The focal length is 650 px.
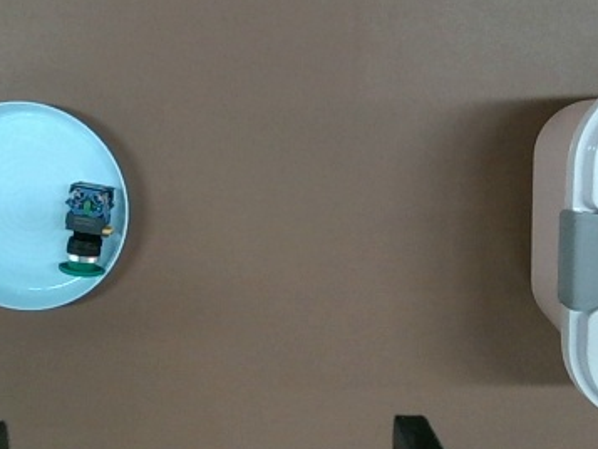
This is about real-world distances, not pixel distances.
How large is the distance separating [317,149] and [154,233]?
16.1cm

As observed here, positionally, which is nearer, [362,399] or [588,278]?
[588,278]

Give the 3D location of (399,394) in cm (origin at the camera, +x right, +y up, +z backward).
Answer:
(9.0, -15.4, -61.0)

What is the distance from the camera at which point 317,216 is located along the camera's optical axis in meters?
0.57

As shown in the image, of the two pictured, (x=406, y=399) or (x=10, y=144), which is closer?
(x=10, y=144)

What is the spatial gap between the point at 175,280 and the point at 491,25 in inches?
13.75

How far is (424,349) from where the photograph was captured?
0.60m

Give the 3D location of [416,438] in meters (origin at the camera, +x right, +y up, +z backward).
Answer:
(0.024, -0.044, -0.141)

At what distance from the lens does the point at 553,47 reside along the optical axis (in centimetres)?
55.1

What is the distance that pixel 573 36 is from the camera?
0.55m

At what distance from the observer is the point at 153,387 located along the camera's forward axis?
1.973 feet

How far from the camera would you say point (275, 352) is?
59.8 cm

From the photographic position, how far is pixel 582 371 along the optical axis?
44.8 centimetres

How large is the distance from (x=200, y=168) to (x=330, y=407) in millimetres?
250

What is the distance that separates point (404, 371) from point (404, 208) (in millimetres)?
149

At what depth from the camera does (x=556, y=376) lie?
2.004 ft

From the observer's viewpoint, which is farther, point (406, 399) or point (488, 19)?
point (406, 399)

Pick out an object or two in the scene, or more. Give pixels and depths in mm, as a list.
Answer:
- table (198, 439): 613 mm
